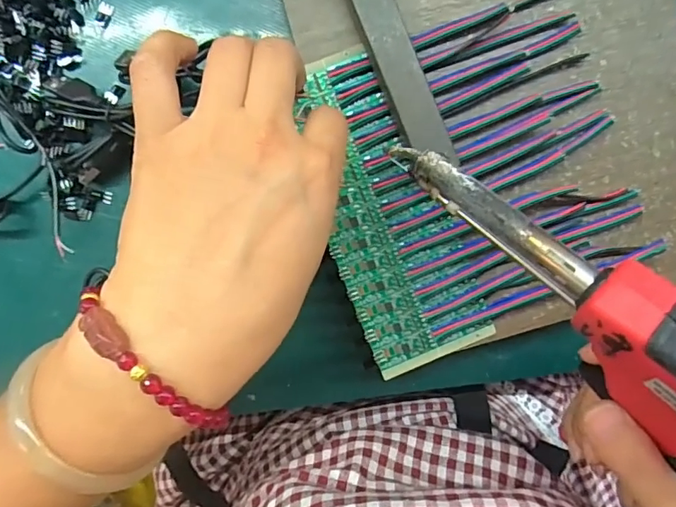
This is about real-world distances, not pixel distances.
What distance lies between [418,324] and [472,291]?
3.4cm

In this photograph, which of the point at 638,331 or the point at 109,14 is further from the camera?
the point at 109,14

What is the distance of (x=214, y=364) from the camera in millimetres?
166

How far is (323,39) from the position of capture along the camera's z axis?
9.95 inches

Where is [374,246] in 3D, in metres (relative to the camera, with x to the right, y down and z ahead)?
(0.019, -0.004, 0.261)

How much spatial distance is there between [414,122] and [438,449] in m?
0.188

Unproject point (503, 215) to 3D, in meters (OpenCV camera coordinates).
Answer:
(0.065, -0.015, 0.195)

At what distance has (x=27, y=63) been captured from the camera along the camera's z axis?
0.274 metres

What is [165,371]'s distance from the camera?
0.161m

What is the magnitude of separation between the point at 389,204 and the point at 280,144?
96mm

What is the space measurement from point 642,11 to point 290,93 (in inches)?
7.79

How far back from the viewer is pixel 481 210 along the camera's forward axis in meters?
0.199

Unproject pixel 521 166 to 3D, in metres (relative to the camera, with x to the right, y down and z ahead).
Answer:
(0.098, -0.046, 0.261)

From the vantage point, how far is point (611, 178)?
10.26 inches

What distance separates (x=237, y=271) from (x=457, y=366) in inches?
7.12

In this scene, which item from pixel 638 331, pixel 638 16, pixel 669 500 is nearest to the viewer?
pixel 638 331

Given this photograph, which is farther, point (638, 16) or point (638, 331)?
point (638, 16)

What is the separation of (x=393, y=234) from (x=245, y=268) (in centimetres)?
11.1

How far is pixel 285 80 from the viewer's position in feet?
0.637

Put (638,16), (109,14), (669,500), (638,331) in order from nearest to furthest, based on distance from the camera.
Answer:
(638,331) → (669,500) → (638,16) → (109,14)

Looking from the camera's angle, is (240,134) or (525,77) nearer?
(240,134)

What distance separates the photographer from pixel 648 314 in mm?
163

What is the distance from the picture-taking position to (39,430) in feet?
0.553
